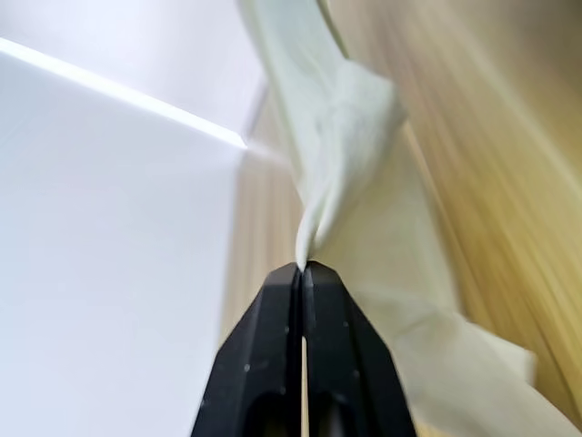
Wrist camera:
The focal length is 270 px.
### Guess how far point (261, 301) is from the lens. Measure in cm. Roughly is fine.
7

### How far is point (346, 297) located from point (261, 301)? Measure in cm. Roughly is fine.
2

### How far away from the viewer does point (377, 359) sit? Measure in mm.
60

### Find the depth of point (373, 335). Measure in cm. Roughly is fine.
7

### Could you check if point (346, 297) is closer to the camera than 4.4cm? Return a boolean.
false

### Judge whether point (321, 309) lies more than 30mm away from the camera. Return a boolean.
true

